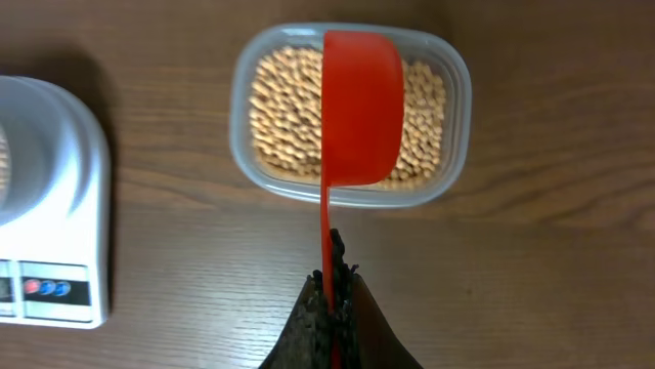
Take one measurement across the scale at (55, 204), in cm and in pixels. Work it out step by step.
True span ≈ 21.6 cm
Opposite edges: (54, 85), (54, 325)
Span in the image = 325 − 85 = 240 px
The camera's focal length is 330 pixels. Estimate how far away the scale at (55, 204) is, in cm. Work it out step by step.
Depth = focal length × true span ÷ span in the image = 330 × 21.6 ÷ 240 = 29.7 cm
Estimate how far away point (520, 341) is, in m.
0.289
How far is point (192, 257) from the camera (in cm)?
30.6
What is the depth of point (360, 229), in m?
0.296
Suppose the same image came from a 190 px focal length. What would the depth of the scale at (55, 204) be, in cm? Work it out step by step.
Depth = focal length × true span ÷ span in the image = 190 × 21.6 ÷ 240 = 17.1 cm
